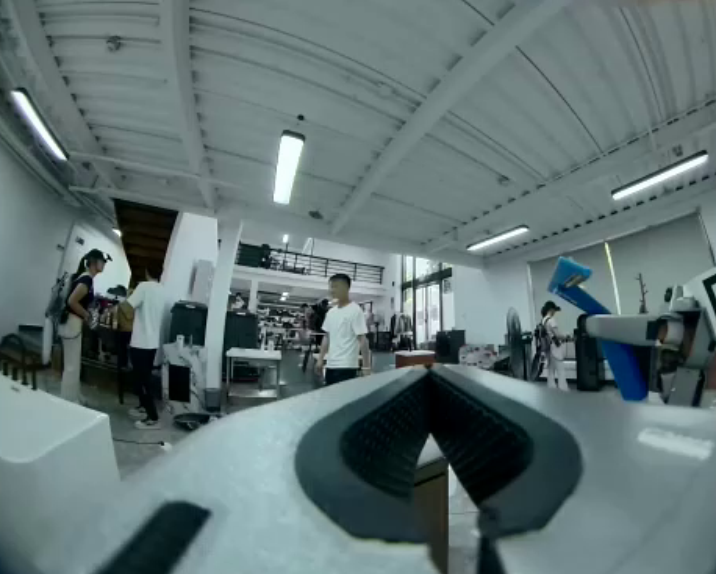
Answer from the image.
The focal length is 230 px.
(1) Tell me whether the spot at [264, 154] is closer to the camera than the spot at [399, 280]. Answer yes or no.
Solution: yes
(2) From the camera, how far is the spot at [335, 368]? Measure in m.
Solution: 2.32
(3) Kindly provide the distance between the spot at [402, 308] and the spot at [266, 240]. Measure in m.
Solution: 3.70
